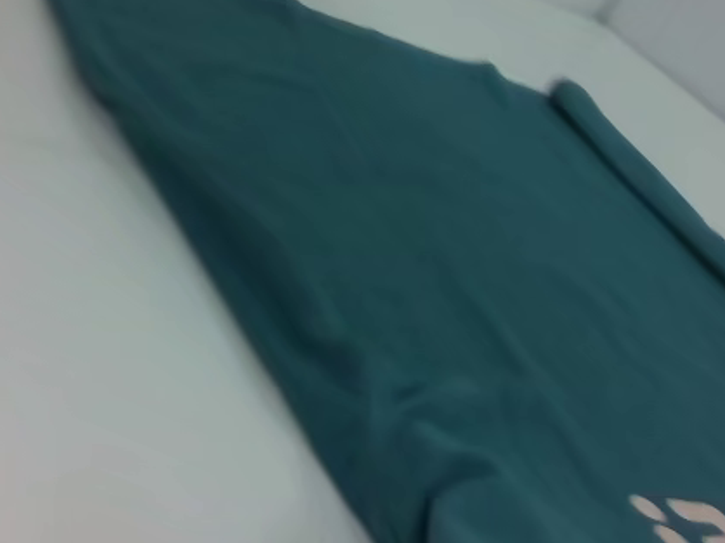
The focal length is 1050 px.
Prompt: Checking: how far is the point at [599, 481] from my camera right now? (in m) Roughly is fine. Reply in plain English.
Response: The point at [599, 481] is at a depth of 0.41 m.

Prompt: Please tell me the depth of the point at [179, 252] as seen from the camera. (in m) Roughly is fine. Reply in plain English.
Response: The range from the camera to the point at [179, 252] is 0.40 m.

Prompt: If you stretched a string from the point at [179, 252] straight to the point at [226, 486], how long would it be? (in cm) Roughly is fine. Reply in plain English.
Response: Between the point at [179, 252] and the point at [226, 486], the distance is 12 cm.

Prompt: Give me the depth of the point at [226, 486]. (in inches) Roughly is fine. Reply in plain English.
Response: The point at [226, 486] has a depth from the camera of 12 in.

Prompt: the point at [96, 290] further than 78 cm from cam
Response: No.

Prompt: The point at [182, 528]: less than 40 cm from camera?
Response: Yes.

